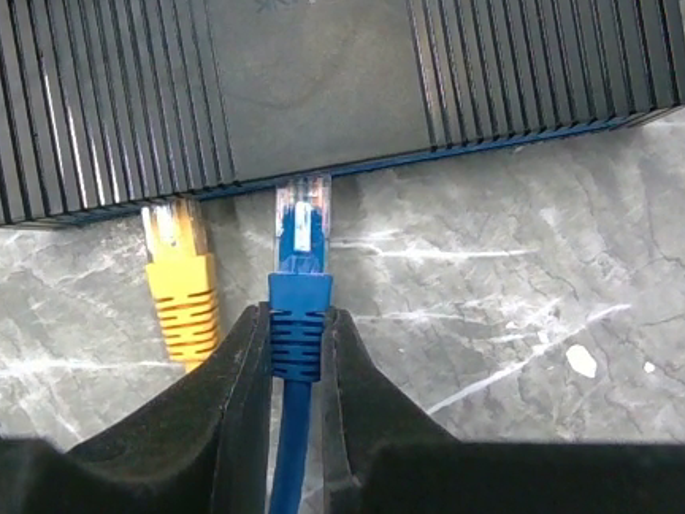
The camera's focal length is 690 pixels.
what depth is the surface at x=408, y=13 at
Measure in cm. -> 13.3 centimetres
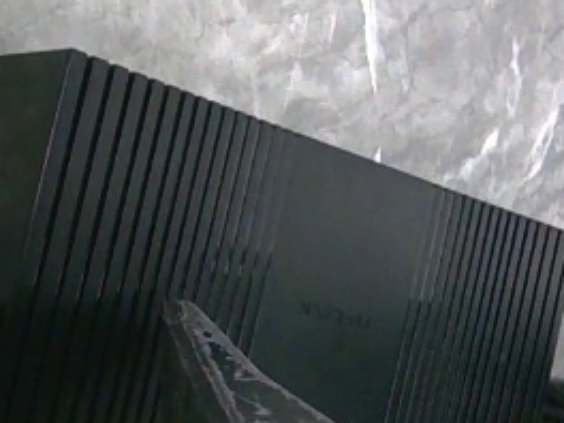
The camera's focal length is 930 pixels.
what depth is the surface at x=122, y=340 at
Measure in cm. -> 15.3 centimetres
